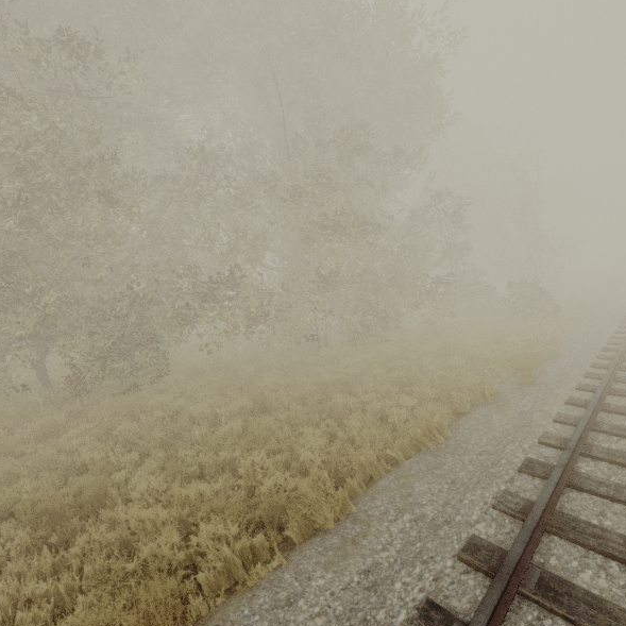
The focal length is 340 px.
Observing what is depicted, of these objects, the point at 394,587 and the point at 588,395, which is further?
the point at 588,395

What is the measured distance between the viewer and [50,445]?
758 cm

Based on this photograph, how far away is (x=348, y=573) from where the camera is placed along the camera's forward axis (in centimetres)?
360

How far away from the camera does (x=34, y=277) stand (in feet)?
28.9

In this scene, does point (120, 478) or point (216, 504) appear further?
point (120, 478)

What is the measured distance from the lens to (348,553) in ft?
12.7

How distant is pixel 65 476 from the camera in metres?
6.73

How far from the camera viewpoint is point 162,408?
31.5 ft

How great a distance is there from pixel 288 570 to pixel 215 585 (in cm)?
104

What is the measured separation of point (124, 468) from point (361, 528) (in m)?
5.47

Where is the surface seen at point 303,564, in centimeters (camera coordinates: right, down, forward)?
(-10, 281, 377)

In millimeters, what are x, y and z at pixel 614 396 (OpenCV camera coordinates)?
(6288, 1751, 6957)

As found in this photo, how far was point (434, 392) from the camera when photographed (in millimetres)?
8787

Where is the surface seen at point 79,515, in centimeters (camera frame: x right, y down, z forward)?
(-363, 316, 531)

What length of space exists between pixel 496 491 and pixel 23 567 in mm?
6179

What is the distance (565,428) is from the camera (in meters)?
5.86

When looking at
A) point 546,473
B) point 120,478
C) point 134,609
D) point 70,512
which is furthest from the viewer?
point 120,478

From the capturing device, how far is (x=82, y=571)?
14.2 feet

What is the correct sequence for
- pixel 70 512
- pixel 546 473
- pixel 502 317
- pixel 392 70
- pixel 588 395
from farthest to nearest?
pixel 502 317, pixel 392 70, pixel 588 395, pixel 70 512, pixel 546 473

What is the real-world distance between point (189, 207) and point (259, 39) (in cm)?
711

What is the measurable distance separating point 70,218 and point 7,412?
572 centimetres

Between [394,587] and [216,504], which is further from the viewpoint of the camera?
[216,504]
